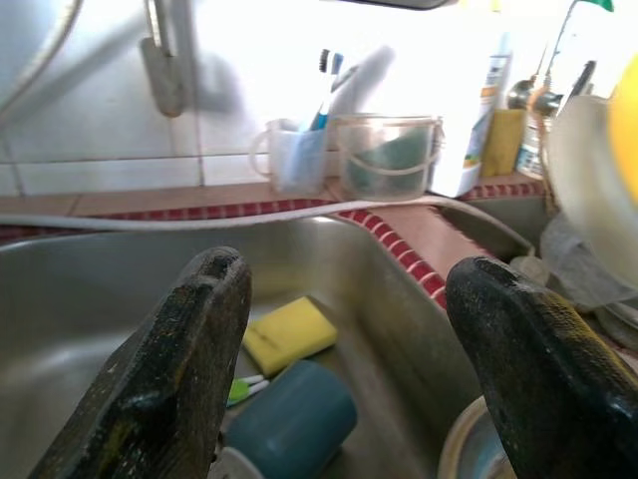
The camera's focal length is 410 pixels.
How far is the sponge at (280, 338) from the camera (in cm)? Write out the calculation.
Actual size ≈ 9.1 cm
Edge pixels: (251, 354), (324, 317)
Apparent size = √((324 − 251)² + (354 − 317)²) = 82 px
Distance from the camera = focal length × actual size / apparent size = 410 × 9.1 / 82 = 45.5 cm
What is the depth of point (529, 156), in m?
0.579
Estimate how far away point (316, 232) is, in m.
0.446
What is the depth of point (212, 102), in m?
0.443
